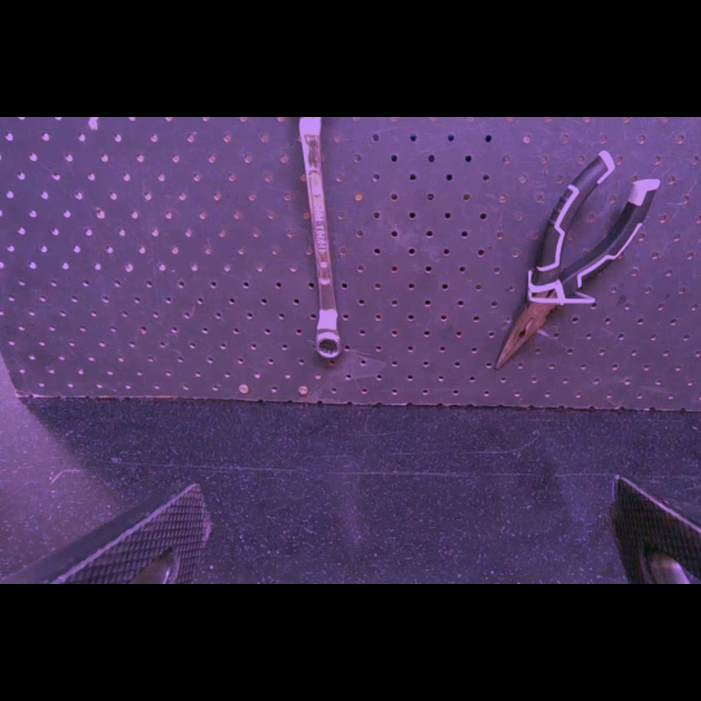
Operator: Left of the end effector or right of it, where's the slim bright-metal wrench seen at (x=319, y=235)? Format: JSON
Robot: {"answer": "left"}
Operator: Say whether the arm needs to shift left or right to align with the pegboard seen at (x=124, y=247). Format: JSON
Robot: {"answer": "left"}
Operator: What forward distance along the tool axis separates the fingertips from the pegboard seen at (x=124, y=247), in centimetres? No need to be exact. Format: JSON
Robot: {"answer_cm": 24}
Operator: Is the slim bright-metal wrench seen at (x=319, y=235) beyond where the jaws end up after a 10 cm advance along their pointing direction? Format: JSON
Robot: {"answer": true}
